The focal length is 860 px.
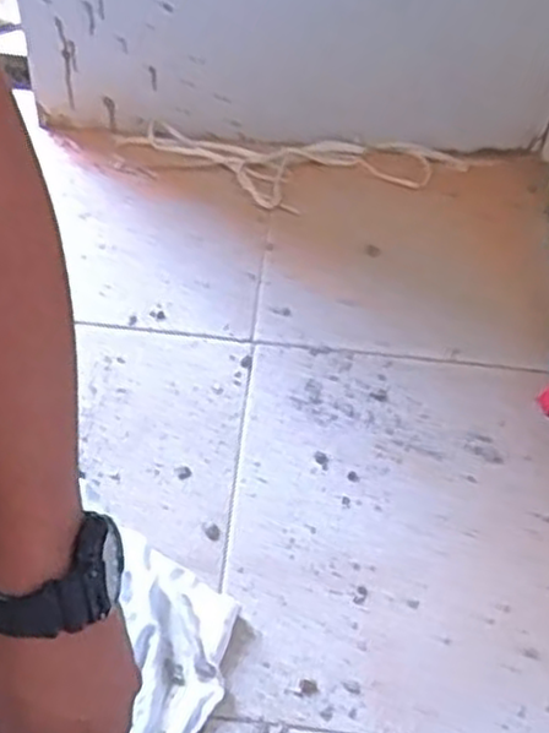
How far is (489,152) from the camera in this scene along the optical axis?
894 mm

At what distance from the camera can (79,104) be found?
867 millimetres

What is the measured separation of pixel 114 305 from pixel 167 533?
0.728 ft

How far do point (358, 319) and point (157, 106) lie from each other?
1.015 ft

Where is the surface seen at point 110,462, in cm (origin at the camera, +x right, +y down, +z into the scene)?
(-12.2, 7.2, 63.5)

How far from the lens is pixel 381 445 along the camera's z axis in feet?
2.18

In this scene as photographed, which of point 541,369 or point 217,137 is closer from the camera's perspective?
point 541,369

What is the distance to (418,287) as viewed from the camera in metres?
0.78

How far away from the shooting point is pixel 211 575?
1.921 feet

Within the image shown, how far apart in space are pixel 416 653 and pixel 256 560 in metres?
0.12

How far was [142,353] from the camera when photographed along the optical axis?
70.3 cm

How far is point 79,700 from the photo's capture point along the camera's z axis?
405mm

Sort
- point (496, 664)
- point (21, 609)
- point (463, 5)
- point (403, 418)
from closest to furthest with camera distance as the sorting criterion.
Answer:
point (21, 609)
point (496, 664)
point (403, 418)
point (463, 5)

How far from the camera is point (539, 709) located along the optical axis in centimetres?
54.9

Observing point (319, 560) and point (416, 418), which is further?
point (416, 418)

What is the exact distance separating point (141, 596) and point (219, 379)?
20.1 centimetres

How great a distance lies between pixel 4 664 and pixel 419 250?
55.3 cm

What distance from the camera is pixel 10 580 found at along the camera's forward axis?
14.69 inches

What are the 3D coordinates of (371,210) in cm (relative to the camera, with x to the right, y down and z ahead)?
(9.2, -14.9, 84.0)

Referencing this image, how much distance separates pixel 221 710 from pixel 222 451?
7.57 inches

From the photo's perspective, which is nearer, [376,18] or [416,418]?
[416,418]

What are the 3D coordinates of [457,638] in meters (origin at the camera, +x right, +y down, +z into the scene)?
(0.122, 0.181, 0.574)

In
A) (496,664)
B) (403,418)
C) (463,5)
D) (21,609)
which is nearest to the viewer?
(21,609)
